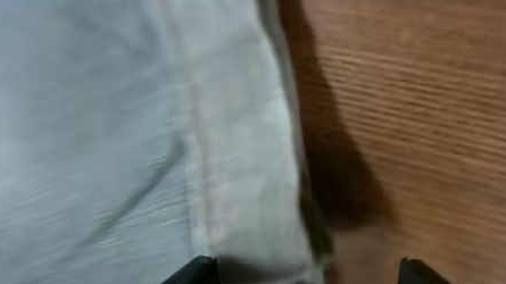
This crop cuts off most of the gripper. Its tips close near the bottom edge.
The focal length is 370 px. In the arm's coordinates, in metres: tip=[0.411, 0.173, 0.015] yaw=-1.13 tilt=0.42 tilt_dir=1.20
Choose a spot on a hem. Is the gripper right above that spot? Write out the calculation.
Hem: at (250, 141)
Going straight down, the gripper lands at: (332, 236)
Error right in the picture ≈ -0.028 m
Error up in the picture ≈ 0.030 m
Picture right, in the arm's axes = (cos(yaw), sin(yaw)) = (cos(-1.13), sin(-1.13)) = (0.427, -0.904)
Picture up, in the arm's axes = (-sin(yaw), cos(yaw)) = (0.904, 0.427)
Move = error right · picture right + error up · picture up = -0.028 · (0.427, -0.904) + 0.030 · (0.904, 0.427) = (0.015, 0.038) m
New position = tip + move = (0.411, 0.173) + (0.015, 0.038) = (0.426, 0.211) m
Distance to move = √(0.015² + 0.038²) = 0.041 m
Lined up (within 0.02 m)? 0.041 ≥ 0.02, so no
